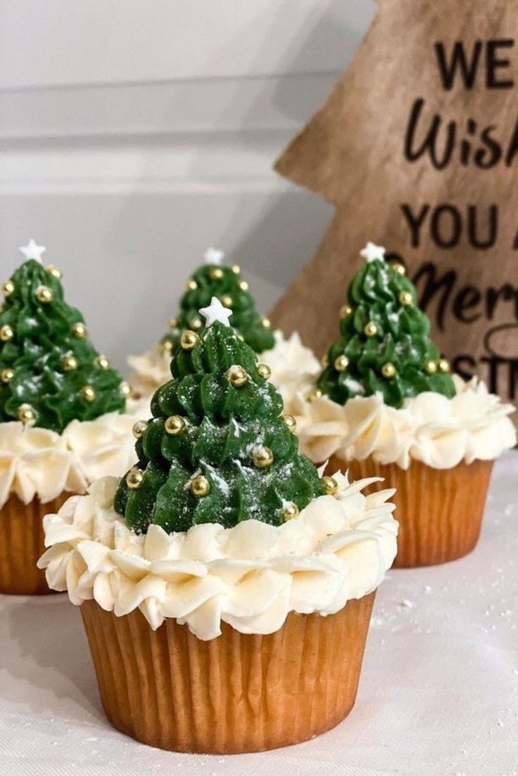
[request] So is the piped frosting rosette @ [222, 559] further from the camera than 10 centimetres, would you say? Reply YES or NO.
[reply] YES
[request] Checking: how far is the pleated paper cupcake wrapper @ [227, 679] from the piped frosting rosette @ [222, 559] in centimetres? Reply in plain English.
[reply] Looks like 2.9 centimetres.
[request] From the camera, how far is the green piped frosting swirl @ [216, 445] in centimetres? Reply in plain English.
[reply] The depth is 36.6 centimetres.
